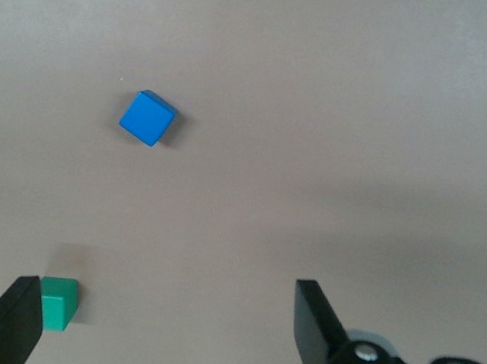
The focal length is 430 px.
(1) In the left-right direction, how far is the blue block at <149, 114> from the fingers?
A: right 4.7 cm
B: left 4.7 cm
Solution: B
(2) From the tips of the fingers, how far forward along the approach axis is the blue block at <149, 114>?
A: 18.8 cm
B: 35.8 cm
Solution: B
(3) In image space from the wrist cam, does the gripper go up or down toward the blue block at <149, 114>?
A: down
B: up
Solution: B
